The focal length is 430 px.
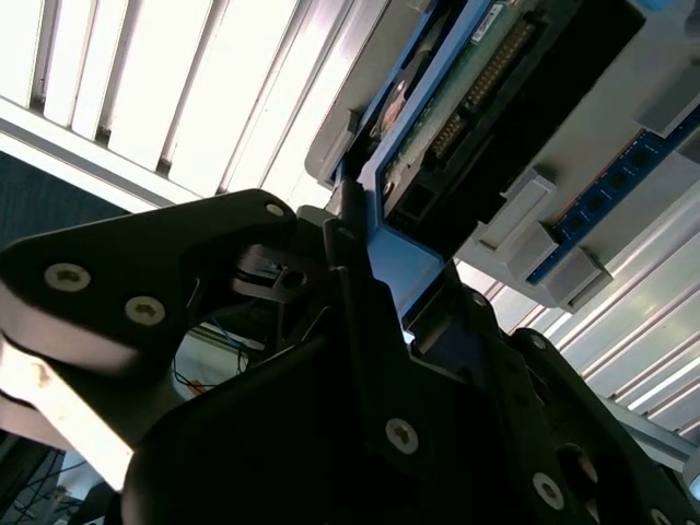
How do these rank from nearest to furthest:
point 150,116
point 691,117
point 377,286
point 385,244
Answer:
point 377,286, point 385,244, point 691,117, point 150,116

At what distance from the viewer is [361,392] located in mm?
68

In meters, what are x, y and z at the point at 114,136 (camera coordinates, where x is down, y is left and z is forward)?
(-0.077, 0.146, 0.268)

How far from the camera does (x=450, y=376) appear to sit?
8.9 centimetres

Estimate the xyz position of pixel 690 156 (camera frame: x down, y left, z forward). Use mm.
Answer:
(-58, -193, 242)

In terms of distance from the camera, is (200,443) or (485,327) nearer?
(200,443)

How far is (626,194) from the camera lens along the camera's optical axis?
235mm

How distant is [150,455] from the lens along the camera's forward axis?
0.054m

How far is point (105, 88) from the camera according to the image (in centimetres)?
25.0

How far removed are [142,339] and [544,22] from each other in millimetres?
97

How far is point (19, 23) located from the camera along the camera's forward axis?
0.235 m

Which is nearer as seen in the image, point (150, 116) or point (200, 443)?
point (200, 443)

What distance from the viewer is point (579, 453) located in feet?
0.305

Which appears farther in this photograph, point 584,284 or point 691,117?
point 584,284

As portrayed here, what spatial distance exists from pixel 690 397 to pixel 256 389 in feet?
1.410

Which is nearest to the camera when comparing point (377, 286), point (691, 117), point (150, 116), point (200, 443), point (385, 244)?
point (200, 443)

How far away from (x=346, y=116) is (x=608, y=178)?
0.156 m

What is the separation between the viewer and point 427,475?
0.062m

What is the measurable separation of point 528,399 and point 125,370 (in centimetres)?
7.3

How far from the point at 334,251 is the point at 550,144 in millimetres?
197

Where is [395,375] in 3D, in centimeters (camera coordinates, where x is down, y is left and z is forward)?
(2.0, -0.8, 7.4)

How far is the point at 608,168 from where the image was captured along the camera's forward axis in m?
0.250

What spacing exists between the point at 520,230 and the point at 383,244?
7.04 inches
